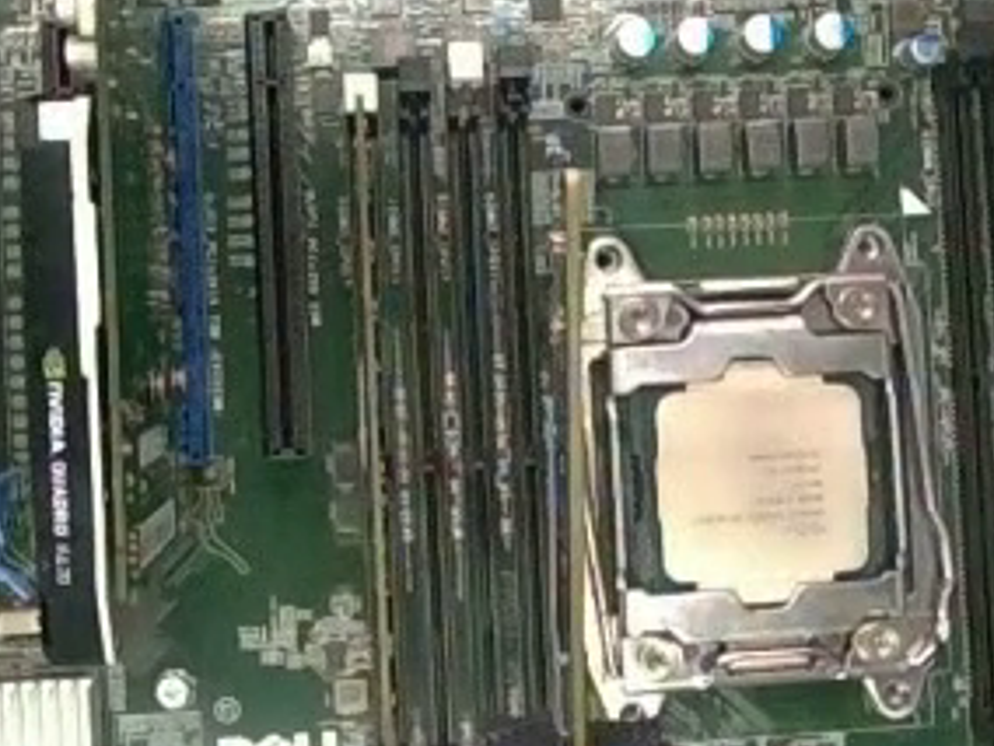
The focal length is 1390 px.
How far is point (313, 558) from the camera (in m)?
0.284
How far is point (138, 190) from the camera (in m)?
0.233
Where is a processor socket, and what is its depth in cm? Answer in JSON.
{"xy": [764, 509], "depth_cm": 28.2}
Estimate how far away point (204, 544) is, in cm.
28.3
